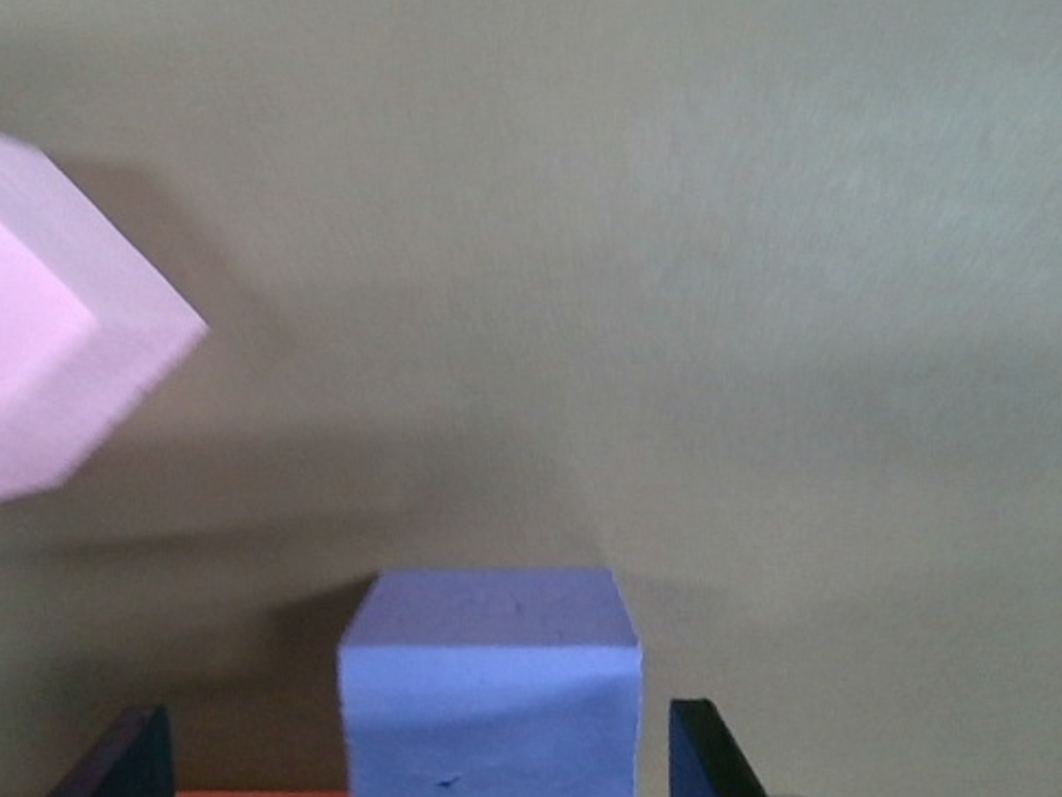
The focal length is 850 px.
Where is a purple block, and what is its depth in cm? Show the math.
Position in the image: (488, 680)
Opposite edges: (348, 750), (634, 750)
Apparent size = 634 − 348 = 286 px
Real size ≈ 5.5 cm
Distance = focal length × real size ÷ apparent size = 850 × 5.5 ÷ 286 = 16.3 cm
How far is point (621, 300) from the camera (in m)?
0.215
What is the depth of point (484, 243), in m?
0.215
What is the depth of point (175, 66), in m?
0.215
